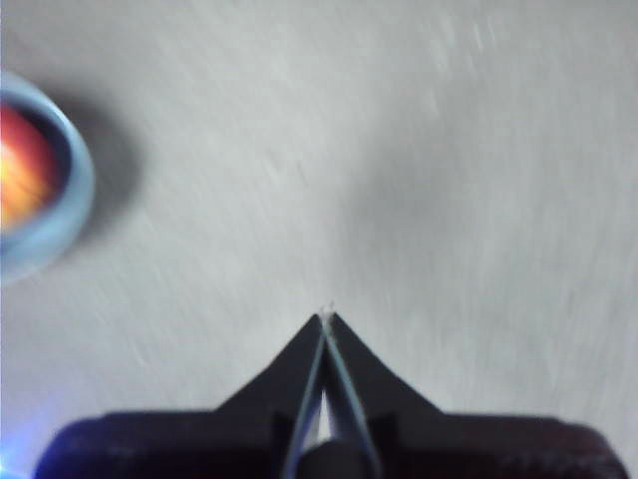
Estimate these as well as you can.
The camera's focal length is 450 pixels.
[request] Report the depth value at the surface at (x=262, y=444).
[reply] Around 0.053 meters.
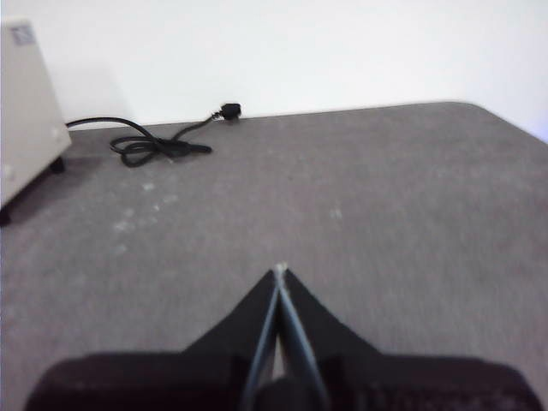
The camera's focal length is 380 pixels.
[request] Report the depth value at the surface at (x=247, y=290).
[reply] Around 0.325 meters.
